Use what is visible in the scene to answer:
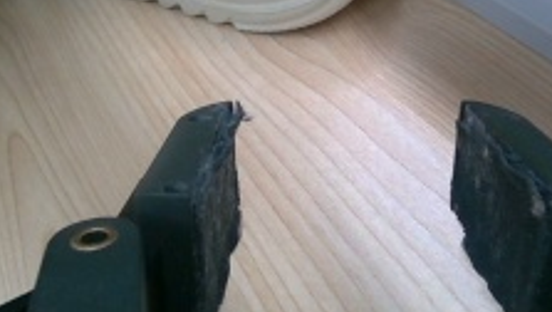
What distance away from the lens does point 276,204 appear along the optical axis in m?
0.191

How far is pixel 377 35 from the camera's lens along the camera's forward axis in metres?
0.217

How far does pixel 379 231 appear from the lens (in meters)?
0.176

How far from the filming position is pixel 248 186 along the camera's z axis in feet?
0.647

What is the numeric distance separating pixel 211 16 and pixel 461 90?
11.5 cm

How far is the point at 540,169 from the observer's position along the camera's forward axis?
7.5 cm

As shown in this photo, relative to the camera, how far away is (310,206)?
7.34 inches

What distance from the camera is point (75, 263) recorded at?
0.067 m

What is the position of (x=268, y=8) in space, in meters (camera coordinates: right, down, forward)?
(-0.003, -0.061, 0.221)

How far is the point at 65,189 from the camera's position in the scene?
0.717ft

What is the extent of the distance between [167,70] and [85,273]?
182mm

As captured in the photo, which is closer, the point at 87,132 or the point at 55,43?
the point at 87,132

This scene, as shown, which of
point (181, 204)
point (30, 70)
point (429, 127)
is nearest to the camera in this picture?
point (181, 204)

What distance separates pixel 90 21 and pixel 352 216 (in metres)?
0.172

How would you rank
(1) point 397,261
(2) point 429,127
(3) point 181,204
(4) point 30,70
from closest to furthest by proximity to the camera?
1. (3) point 181,204
2. (1) point 397,261
3. (2) point 429,127
4. (4) point 30,70

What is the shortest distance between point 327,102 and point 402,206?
0.052m

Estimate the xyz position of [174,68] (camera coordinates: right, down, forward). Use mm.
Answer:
(-44, -39, 238)

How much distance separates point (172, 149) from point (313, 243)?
0.341ft

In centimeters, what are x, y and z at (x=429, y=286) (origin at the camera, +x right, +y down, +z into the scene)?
(4.6, 3.9, 16.3)

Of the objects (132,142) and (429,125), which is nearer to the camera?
(429,125)

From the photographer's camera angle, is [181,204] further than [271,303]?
No

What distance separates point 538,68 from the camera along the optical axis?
0.624ft

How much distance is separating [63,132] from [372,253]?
5.63 inches
